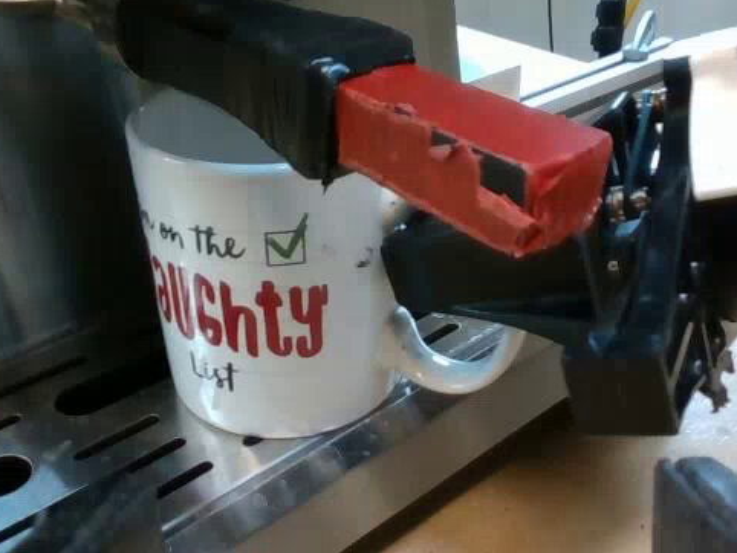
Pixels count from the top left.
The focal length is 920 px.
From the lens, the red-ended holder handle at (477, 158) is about 14.3cm away.
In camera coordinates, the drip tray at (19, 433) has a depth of 30.1cm.
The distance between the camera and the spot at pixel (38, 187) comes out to 31.9cm.
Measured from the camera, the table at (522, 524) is 33.2cm away.
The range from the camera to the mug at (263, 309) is 26.7cm.
